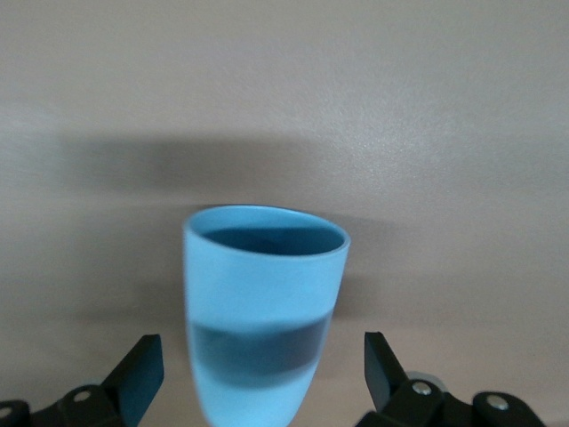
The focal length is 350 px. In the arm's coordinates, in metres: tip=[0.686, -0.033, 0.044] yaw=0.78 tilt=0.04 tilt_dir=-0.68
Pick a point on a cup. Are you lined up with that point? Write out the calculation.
Cup: pixel (263, 266)
Spot straight below the gripper: (264, 340)
Gap right in the picture ~ 0.001 m
Gap up in the picture ~ 0.041 m
Picture right, in the arm's axes = (cos(yaw), sin(yaw)) = (cos(0.78), sin(0.78)) = (0.711, 0.703)
Picture up, in the arm's axes = (-sin(yaw), cos(yaw)) = (-0.703, 0.711)
Move = gap right * picture right + gap up * picture up = 0.001 * (0.711, 0.703) + 0.041 * (-0.703, 0.711) = (-0.028, 0.030) m
New position = tip + move = (0.686, -0.033) + (-0.028, 0.030) = (0.658, -0.003) m
Distance to move = sqrt((-0.028)**2 + 0.030**2) = 0.041 m
Lined up (within 0.02 m)? 0.041 >= 0.02, so no
